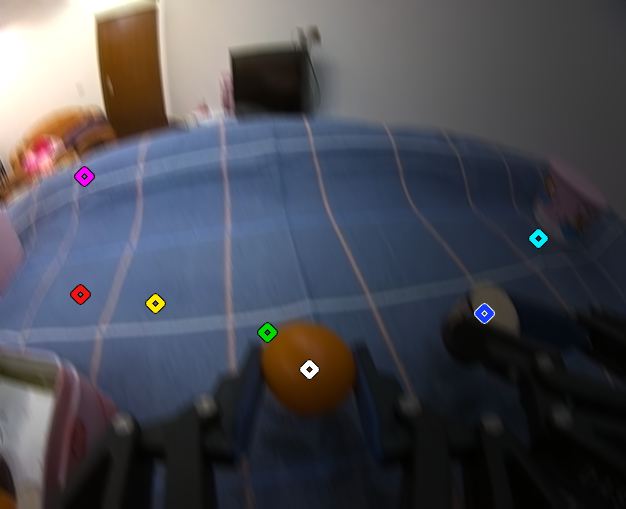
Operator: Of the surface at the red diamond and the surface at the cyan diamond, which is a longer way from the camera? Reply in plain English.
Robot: That's the surface at the cyan diamond.
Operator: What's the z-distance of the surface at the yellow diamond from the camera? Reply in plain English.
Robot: It's about 0.164 meters away.
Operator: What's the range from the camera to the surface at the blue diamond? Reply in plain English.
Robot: It's 0.111 meters away.
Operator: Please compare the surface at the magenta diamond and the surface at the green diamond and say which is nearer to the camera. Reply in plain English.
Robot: The surface at the green diamond, by the look of it.
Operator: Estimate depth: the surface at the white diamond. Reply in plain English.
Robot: It's about 0.093 meters away.
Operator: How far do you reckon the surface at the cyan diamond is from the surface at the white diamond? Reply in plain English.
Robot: It's about 0.327 meters.
